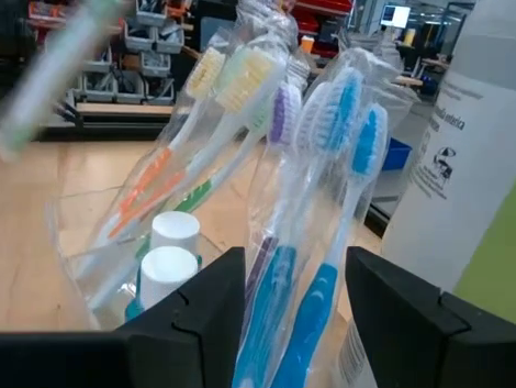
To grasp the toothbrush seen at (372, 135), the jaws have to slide right.
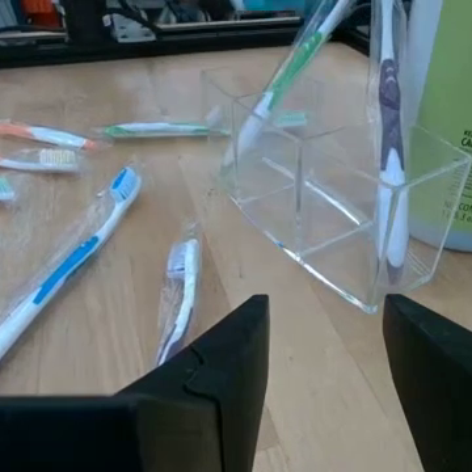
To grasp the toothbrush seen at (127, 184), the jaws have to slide left.
